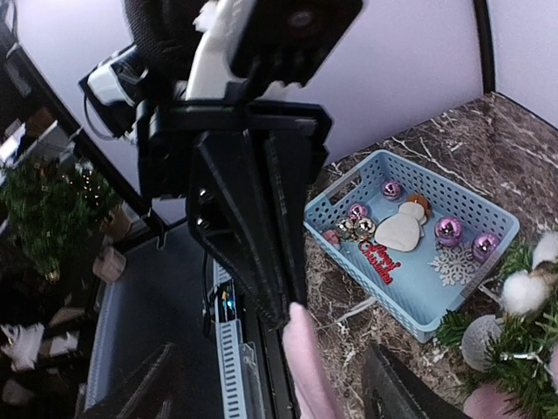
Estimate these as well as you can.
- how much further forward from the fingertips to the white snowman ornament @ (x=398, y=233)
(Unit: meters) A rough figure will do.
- 0.34 m.
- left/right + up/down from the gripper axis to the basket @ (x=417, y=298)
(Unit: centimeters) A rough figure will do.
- Right 21 cm / down 20 cm.
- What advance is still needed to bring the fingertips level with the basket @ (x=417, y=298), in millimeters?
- 233 mm.
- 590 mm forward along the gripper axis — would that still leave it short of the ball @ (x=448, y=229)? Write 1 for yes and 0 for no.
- 0
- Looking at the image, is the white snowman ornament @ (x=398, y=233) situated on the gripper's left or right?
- Right.
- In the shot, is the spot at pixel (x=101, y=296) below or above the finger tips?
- Above.
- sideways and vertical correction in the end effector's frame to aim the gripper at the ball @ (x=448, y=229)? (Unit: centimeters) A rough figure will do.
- Right 27 cm / down 11 cm.
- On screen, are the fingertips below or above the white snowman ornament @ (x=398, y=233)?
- Below.
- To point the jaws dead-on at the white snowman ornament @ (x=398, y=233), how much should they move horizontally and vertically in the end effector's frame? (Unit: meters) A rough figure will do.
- Right 0.21 m / down 0.15 m.
